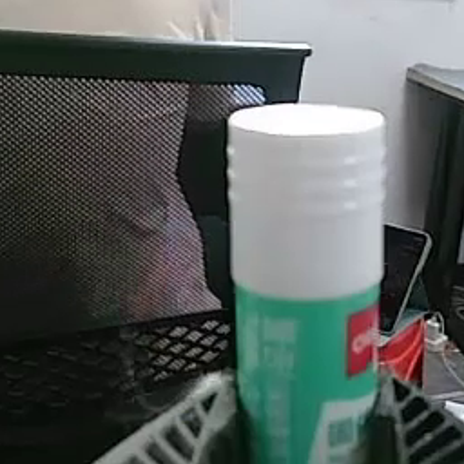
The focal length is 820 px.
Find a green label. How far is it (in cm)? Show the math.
Location: (305, 372)
Endpoints: (251, 447), (365, 447)
Apparent size = 365 − 251 = 114 px
Actual size ≈ 1.7 cm
Distance from the camera = focal length × actual size ÷ apparent size = 820 × 1.7 ÷ 114 = 12.2 cm
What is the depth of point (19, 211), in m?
0.651
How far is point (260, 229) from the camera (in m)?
0.112
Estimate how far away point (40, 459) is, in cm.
70.6
